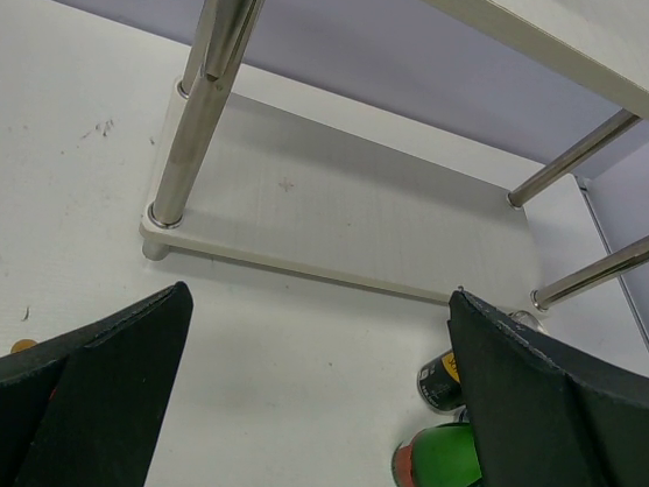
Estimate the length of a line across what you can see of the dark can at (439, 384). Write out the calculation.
Actual size ~ 5.8 cm
Edge pixels: (432, 360), (447, 411)
Size in pixels = sqrt((447 - 432)**2 + (411 - 360)**2) = 53 px
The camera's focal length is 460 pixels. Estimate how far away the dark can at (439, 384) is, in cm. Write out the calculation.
Distance = focal length * actual size / size in pixels = 460 * 5.8 / 53 = 50.3 cm
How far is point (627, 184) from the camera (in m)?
0.914
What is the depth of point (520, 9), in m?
0.234
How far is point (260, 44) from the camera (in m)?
0.617
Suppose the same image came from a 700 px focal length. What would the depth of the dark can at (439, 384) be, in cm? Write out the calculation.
Distance = focal length * actual size / size in pixels = 700 * 5.8 / 53 = 76.6 cm
